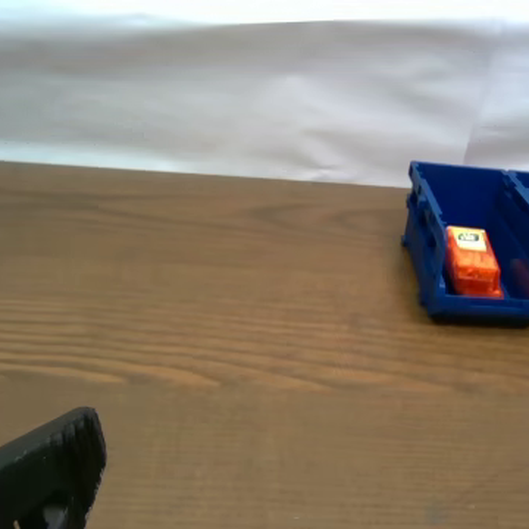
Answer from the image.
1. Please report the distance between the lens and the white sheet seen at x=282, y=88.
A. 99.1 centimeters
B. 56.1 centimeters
B
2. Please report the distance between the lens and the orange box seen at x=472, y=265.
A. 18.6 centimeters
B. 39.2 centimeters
B
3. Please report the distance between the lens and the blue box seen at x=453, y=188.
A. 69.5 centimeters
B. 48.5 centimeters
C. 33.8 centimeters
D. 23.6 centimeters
B
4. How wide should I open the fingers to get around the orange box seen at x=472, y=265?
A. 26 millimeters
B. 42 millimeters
B
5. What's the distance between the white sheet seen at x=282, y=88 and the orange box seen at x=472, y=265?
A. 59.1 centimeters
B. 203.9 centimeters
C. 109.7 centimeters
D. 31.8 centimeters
D
